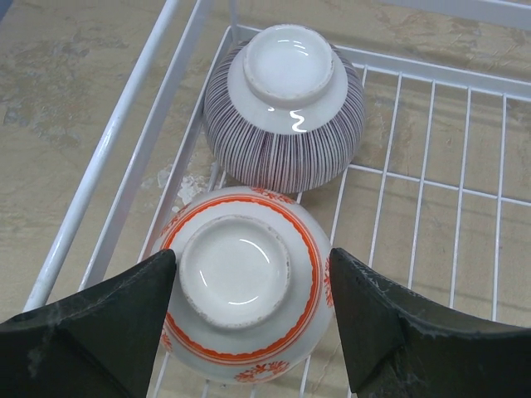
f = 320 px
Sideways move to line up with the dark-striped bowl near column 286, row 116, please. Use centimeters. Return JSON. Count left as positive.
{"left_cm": -1.8}
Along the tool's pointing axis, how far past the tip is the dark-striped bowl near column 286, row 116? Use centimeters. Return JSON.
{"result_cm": 7.0}
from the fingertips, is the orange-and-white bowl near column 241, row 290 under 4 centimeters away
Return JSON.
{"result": true}
